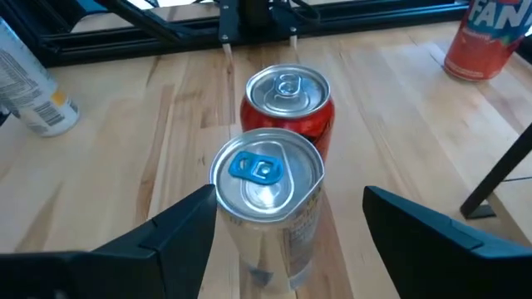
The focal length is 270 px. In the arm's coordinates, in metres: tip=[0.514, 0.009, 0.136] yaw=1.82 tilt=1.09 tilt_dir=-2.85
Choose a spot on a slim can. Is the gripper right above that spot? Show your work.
Slim can: pixel (266, 191)
Where the gripper would land: (296, 213)
Gap right in the picture ≈ -0.013 m
Gap up in the picture ≈ 0.010 m
Picture right, in the arm's axes = (cos(yaw), sin(yaw)) = (cos(1.82), sin(1.82)) = (-0.247, 0.969)
Picture up, in the arm's axes = (-sin(yaw), cos(yaw)) = (-0.969, -0.247)
Move = gap right * picture right + gap up * picture up = -0.013 * (-0.247, 0.969) + 0.010 * (-0.969, -0.247) = (-0.006, -0.015) m
Goal = tip + move = (0.514, 0.009) + (-0.006, -0.015) = (0.508, -0.006) m
Distance to move = sqrt((-0.006)^2 + (-0.015)^2) = 0.016 m
Lined up (within 0.02 m)? 0.016 < 0.02, so yes
